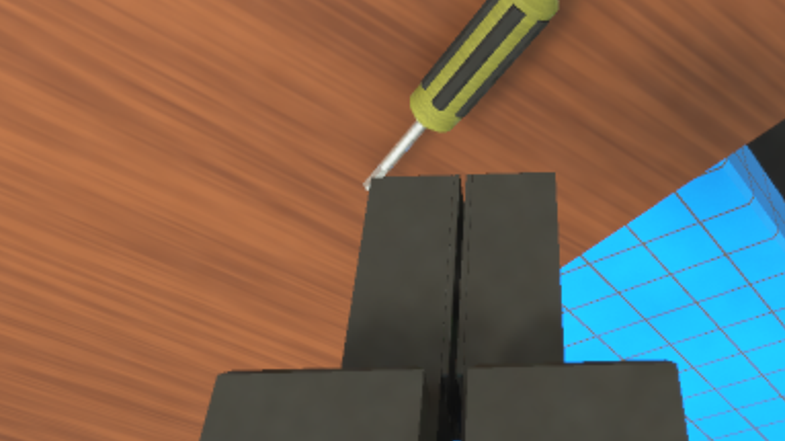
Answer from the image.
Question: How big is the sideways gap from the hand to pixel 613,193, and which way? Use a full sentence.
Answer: Compared with the fingertips, pixel 613,193 sits off to the side by 3.5 cm to the right.

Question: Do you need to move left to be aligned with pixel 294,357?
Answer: yes

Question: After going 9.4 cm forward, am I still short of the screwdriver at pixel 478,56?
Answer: no

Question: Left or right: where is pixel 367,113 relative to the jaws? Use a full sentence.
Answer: With the gripper as reference, pixel 367,113 sits to the left.

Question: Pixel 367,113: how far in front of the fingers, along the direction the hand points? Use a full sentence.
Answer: Ignoring sideways offset, pixel 367,113 is ahead of the fingertips along the approach axis by 8.7 cm.

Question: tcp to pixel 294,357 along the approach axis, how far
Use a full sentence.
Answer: The remaining forward travel before the fingers are even with pixel 294,357 is 8.8 cm.

